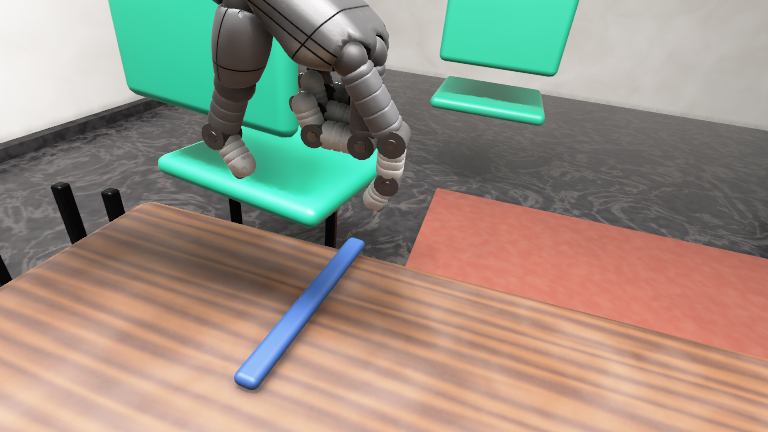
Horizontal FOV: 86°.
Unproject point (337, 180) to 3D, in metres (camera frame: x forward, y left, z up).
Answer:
(0.953, 0.108, 0.082)

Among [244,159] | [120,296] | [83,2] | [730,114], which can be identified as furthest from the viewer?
[730,114]

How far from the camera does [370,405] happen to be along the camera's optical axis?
0.205m

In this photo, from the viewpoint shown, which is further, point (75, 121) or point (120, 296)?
point (75, 121)

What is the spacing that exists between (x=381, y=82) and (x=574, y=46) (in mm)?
4162

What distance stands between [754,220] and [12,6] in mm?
3615

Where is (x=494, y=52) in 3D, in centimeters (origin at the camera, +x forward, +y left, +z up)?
(150.5, -40.5, 60.0)

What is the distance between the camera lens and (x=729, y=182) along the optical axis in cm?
246.1

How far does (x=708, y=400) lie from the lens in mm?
226

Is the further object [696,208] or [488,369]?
[696,208]

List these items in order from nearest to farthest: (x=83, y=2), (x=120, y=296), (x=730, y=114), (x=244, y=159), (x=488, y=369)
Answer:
(x=244, y=159), (x=488, y=369), (x=120, y=296), (x=83, y=2), (x=730, y=114)

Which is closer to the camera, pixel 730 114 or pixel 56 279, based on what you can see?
pixel 56 279

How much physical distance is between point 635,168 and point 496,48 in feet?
5.084

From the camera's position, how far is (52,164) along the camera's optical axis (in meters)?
1.867

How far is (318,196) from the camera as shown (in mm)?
881

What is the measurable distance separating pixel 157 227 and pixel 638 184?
8.411 ft

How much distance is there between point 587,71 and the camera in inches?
147.16

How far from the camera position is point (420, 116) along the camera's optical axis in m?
2.984

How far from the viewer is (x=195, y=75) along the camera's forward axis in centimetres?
77.9

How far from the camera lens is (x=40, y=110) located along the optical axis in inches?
78.79

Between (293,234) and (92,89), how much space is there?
159.4cm

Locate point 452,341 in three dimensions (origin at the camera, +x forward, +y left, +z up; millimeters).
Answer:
(245, -41, -75)

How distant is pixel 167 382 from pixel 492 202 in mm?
1849
